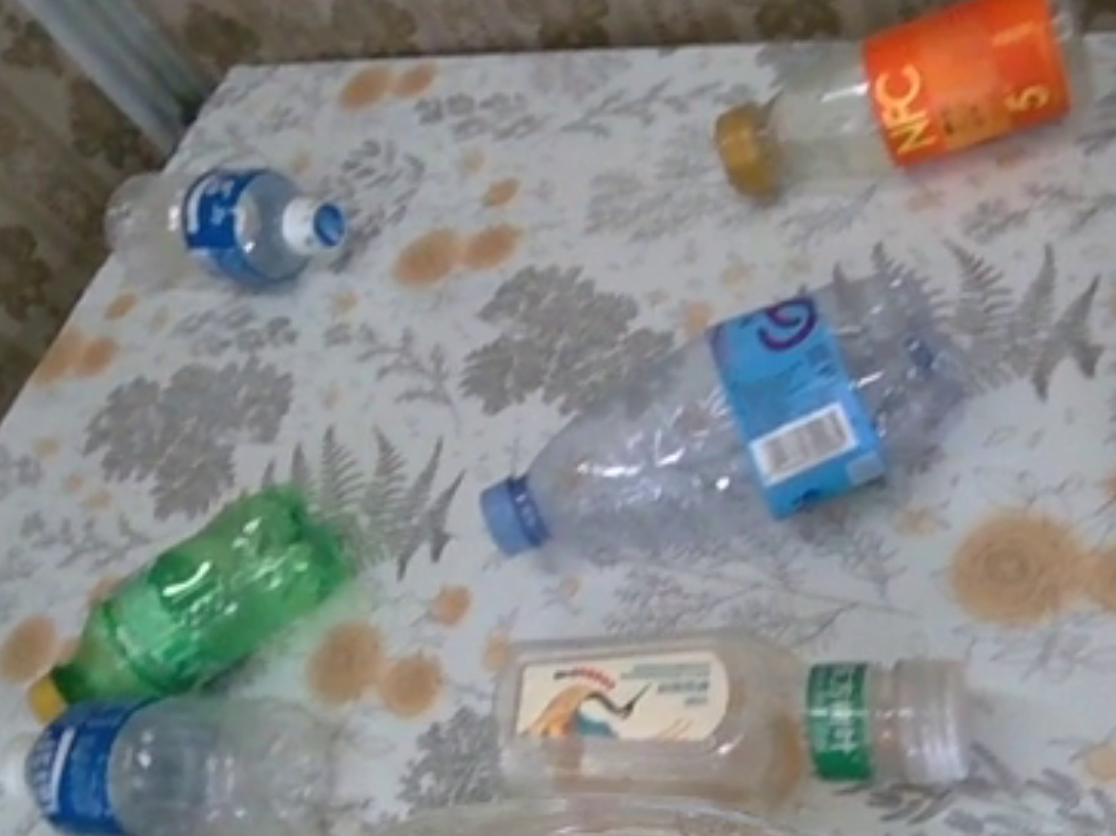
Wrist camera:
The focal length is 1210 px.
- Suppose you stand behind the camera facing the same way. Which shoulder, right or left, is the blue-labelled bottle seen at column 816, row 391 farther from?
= left
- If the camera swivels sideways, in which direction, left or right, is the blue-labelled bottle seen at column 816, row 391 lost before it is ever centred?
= left
